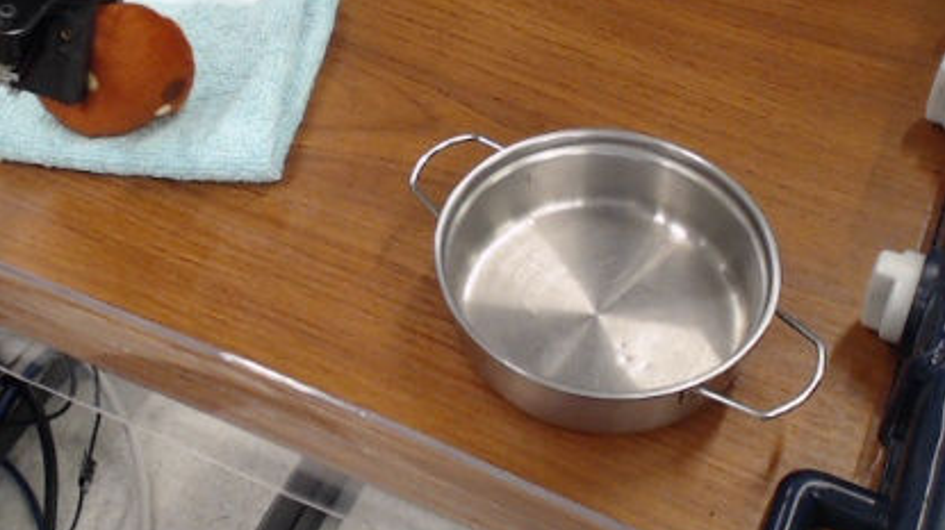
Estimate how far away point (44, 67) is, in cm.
44.7
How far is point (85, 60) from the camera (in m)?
0.439
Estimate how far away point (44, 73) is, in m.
0.449
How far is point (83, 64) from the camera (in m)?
0.438
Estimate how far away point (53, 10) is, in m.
0.417
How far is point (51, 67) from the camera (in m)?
0.446
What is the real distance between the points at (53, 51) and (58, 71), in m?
0.020
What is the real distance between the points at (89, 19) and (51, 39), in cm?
1.3
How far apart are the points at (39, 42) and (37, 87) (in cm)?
4.3
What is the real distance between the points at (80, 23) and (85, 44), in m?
0.014
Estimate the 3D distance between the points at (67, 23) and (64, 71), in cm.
2.2
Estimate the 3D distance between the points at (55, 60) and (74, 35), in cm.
1.4
